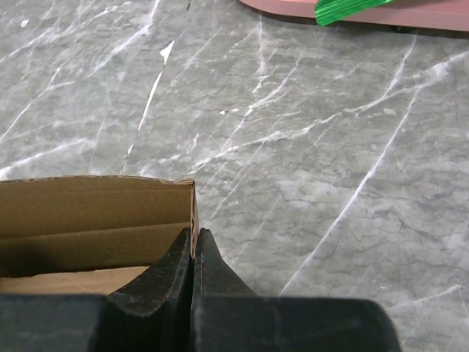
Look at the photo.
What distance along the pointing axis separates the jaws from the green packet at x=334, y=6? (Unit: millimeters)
190 millimeters
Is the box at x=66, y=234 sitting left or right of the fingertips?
left
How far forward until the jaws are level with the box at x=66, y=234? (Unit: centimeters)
0.6 centimeters
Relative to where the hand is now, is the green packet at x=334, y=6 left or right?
right
